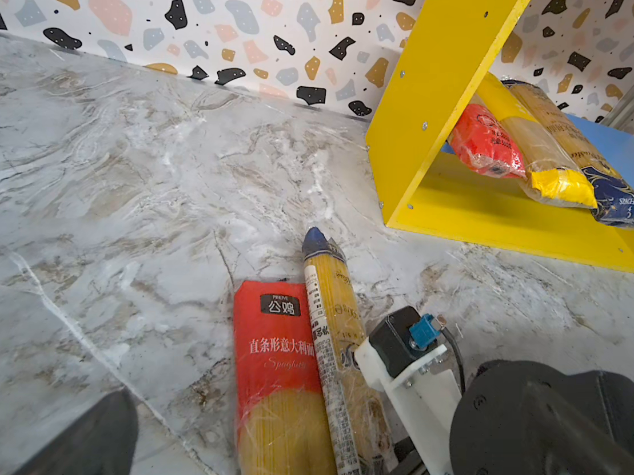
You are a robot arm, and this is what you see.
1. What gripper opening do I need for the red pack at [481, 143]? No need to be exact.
8 cm.
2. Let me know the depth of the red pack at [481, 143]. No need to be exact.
40 cm.
